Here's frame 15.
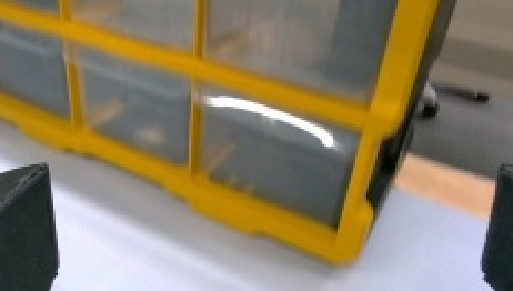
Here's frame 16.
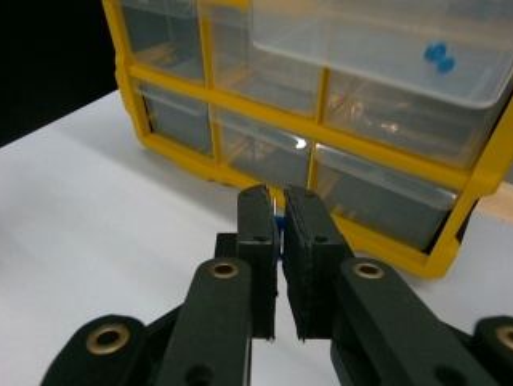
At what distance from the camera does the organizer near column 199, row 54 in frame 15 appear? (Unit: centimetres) 31.8 cm.
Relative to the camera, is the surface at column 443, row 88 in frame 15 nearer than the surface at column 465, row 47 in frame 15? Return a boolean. False
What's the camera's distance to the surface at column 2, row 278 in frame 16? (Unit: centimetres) 32.8 cm.
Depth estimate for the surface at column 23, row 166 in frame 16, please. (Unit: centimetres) 45.9 cm.
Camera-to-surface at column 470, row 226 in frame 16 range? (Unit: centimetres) 36.9 cm.
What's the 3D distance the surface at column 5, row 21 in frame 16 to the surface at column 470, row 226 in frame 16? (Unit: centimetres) 137.9 cm.
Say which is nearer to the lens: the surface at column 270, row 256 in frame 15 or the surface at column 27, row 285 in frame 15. The surface at column 27, row 285 in frame 15.
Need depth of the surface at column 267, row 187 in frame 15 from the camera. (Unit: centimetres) 34.5 cm.
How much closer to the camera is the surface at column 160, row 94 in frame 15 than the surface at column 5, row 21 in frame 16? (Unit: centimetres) 72.8 cm.
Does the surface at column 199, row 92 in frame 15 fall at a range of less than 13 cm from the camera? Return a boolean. False
